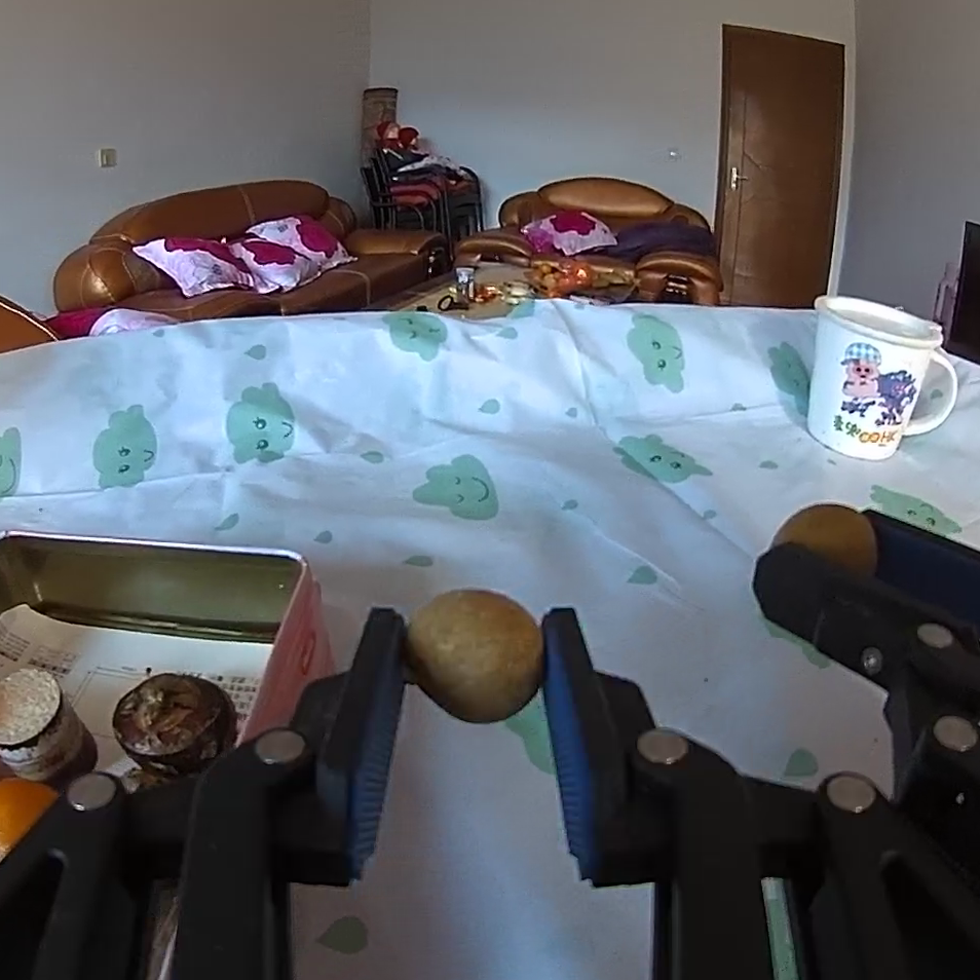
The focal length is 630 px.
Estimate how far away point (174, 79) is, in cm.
246.9
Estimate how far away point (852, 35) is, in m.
2.953
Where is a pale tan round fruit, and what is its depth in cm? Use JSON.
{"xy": [476, 645], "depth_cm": 10.5}
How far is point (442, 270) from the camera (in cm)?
360.5
